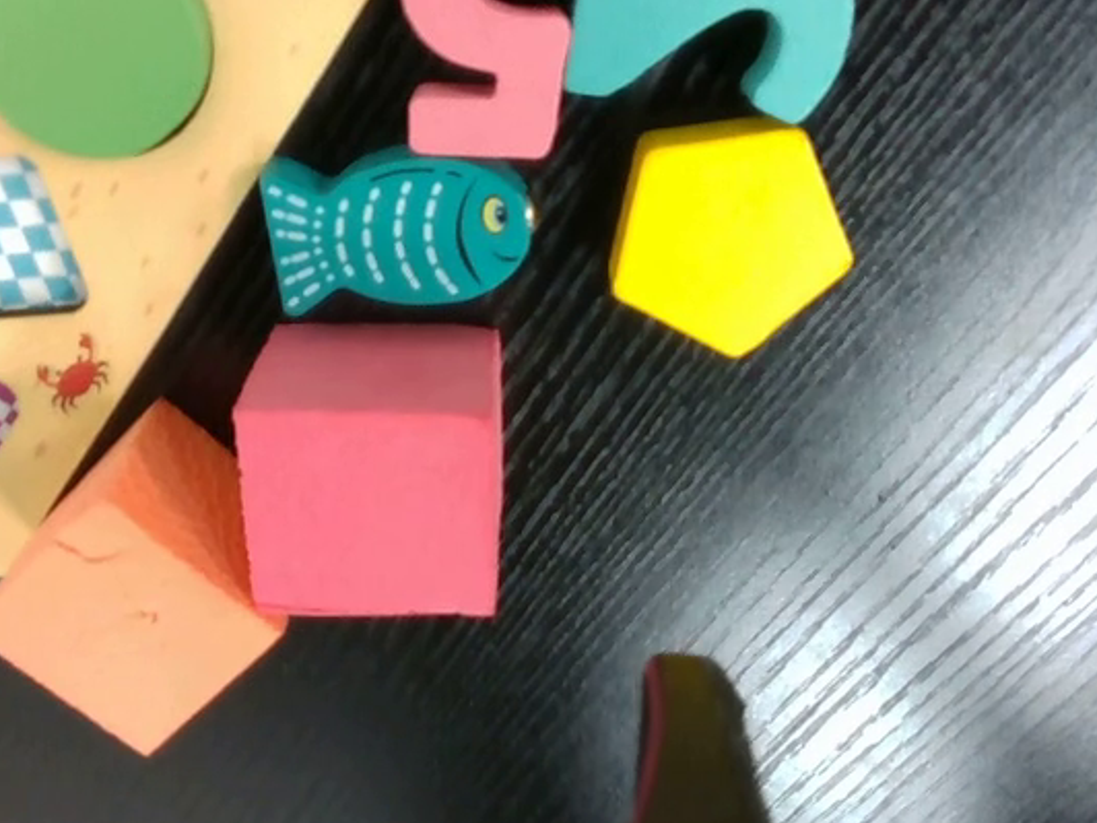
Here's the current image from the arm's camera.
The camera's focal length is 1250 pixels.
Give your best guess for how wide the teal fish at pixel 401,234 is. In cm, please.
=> ~2.3cm
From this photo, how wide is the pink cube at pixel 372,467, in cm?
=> ~3.7cm
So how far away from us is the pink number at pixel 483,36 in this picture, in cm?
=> ~17.5cm
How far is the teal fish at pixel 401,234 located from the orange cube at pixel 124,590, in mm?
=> ~68mm
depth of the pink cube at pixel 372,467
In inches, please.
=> ~7.0in
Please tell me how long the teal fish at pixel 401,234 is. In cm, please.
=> ~3.9cm
